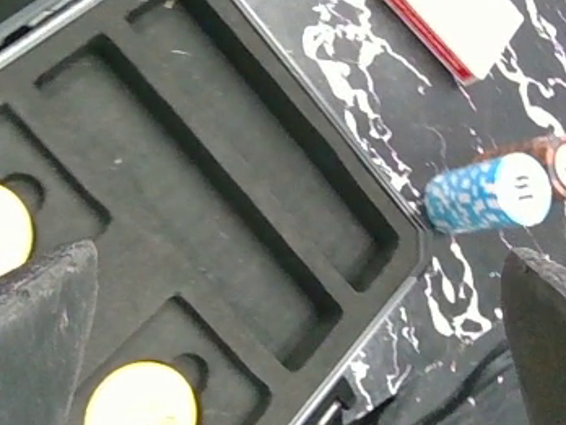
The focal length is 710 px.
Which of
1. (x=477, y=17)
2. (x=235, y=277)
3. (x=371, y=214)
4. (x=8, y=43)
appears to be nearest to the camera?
(x=8, y=43)

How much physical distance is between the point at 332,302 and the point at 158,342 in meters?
0.09

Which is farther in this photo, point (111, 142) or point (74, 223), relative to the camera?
point (111, 142)

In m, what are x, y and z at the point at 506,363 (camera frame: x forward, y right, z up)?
(0.454, 0.144, -0.097)

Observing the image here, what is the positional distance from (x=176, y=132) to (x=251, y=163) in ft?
0.15

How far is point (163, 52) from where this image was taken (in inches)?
13.50

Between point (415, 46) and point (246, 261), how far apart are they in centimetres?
19.7

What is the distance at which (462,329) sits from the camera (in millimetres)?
436

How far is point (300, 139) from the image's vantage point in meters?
0.36

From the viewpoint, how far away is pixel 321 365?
13.12 inches

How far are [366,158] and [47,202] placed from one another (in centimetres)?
15.6

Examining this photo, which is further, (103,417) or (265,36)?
(265,36)

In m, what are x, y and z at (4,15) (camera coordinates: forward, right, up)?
(0.293, -0.117, 0.083)

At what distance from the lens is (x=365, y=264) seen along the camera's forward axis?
0.37 metres

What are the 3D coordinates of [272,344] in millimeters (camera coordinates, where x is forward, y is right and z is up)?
(346, -5, -63)

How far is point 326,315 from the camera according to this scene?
35.1cm

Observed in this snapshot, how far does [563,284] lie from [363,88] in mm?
325

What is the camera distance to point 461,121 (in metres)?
0.46

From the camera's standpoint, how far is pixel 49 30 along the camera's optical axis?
300 millimetres

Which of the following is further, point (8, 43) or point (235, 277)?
point (235, 277)

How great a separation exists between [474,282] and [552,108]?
14.8cm

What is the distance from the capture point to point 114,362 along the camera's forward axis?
1.009 ft

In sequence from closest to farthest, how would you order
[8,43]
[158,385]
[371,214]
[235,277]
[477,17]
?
[8,43]
[158,385]
[235,277]
[371,214]
[477,17]
